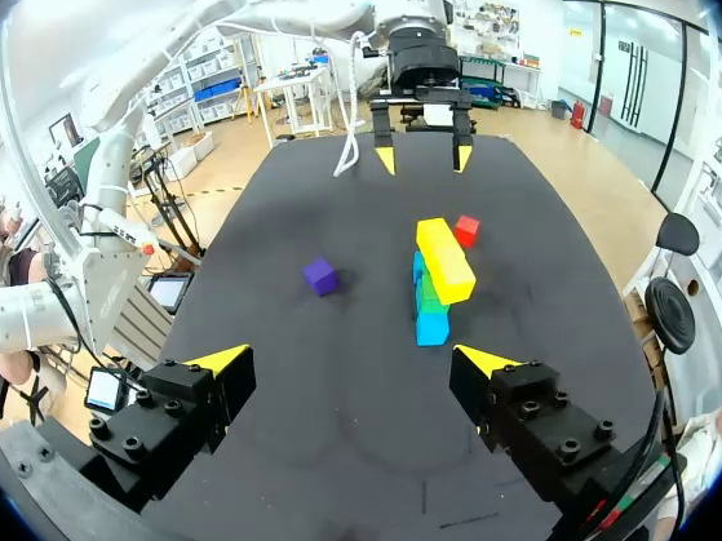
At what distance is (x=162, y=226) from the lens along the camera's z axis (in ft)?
5.877

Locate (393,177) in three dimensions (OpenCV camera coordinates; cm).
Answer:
(6.4, -18.4, 51.7)

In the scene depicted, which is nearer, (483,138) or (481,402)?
(481,402)

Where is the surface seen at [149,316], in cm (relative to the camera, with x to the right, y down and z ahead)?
(-53.4, 12.7, 53.2)

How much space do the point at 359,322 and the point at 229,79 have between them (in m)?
4.666

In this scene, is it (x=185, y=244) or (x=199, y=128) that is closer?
(x=185, y=244)

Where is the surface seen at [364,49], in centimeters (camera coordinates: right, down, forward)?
(0.5, -27.7, 26.1)

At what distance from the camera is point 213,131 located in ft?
10.931

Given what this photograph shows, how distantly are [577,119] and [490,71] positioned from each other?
157.3 centimetres

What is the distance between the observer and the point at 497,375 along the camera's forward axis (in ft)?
0.225

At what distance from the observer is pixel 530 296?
313 mm

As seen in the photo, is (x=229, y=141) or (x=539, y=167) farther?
(x=229, y=141)

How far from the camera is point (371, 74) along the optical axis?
3.227 meters

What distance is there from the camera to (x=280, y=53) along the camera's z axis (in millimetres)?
2971

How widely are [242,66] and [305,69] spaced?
6.234ft

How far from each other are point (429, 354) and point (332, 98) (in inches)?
160.60

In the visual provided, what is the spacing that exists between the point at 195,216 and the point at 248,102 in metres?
2.645

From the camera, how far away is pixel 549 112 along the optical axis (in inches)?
123.79

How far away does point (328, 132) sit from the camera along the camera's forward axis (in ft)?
8.725

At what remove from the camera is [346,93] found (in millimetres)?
3405

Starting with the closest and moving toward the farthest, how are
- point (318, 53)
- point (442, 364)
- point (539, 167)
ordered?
point (442, 364)
point (539, 167)
point (318, 53)

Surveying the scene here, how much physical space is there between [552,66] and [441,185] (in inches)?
195.84

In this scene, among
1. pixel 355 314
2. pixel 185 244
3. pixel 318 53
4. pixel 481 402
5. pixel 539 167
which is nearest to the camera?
pixel 481 402
